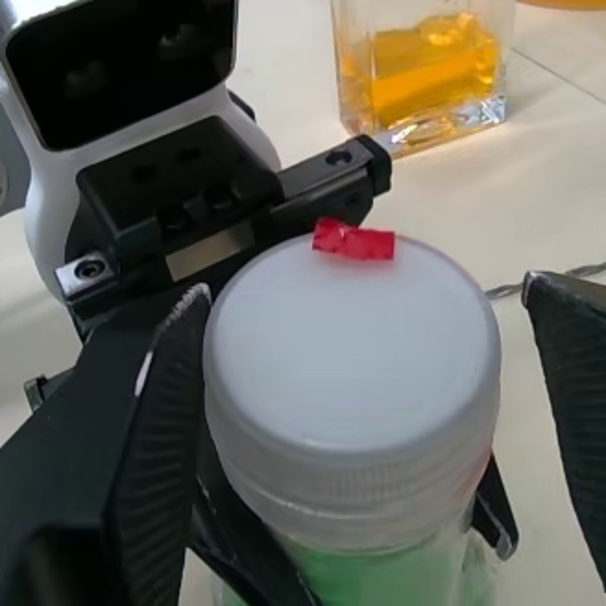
Question: Before I do anything, I need to know how wide the white cap located at (355, 372) is. Roughly is fine.
Answer: About 4 cm, judging by the image.

Question: what is distance of the white cap located at (355, 372) to the camera
Roughly is fine.
Answer: It's roughly 10 cm from the lens.

